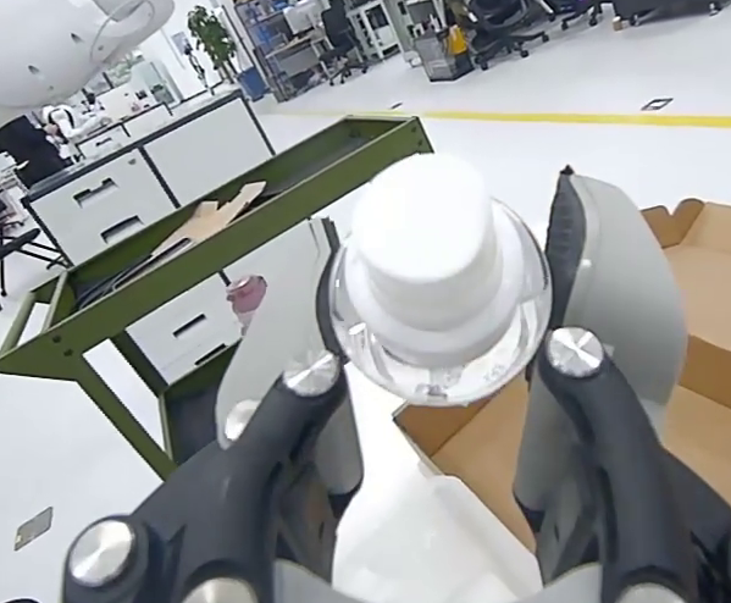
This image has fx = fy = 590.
<question>Estimate, in the real 3D scene, the distance from the point at (399, 483) to the point at (306, 103). Roughly is fine.</question>
<answer>5.6 m or so.</answer>
<question>closer to camera: the point at (646, 151) or the point at (516, 25)?</question>
<answer>The point at (646, 151), it seems.</answer>
<question>How far from the point at (594, 1) is the point at (209, 248)? Roughly is fine.</question>
<answer>They're about 4.6 m apart.</answer>
